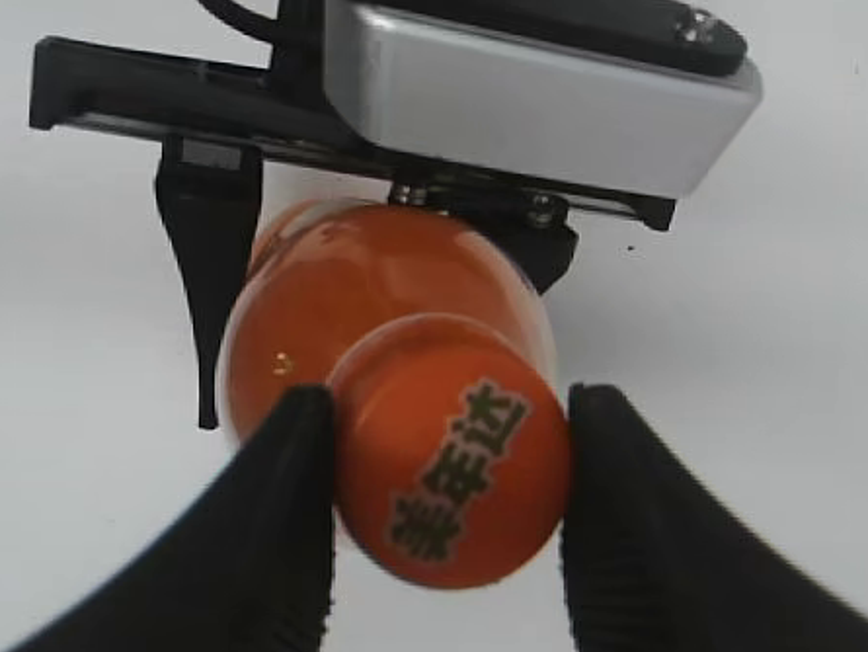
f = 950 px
<question>I need the offset from my fingertips to the bottle at pixel 387,303 along my own left/right, up/down and forward/back axes. [centimetres]</question>
<answer>left by 1.0 centimetres / up by 0.5 centimetres / forward by 3.4 centimetres</answer>
<question>In 3D, how far are the fingertips from the orange cap at pixel 451,430? [centimetres]</question>
<answer>1.3 centimetres</answer>
